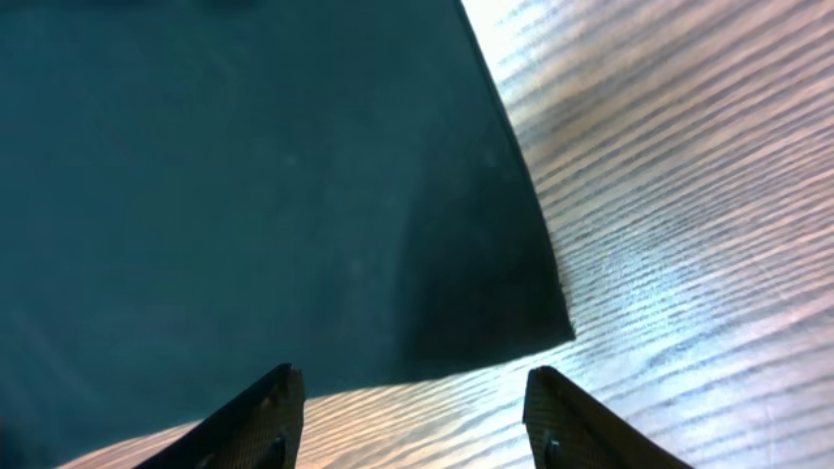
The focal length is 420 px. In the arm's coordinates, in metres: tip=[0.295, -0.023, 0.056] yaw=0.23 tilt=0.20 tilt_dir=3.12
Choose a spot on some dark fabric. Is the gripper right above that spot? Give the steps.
Dark fabric: pixel (270, 213)
Going straight down, the gripper lands at: (448, 263)
Offset right in the picture: about -0.070 m
Offset up in the picture: about 0.013 m
Picture right, in the arm's axes = (cos(yaw), sin(yaw)) = (cos(0.23), sin(0.23)) = (0.974, 0.228)
Picture up, in the arm's axes = (-sin(yaw), cos(yaw)) = (-0.228, 0.974)
Move = offset right * picture right + offset up * picture up = -0.070 * (0.974, 0.228) + 0.013 * (-0.228, 0.974) = (-0.071, -0.003) m
Goal = tip + move = (0.295, -0.023) + (-0.071, -0.003) = (0.224, -0.026) m
Distance to move = sqrt((-0.071)^2 + (-0.003)^2) = 0.071 m
Lined up (within 0.02 m)? 0.071 >= 0.02, so no
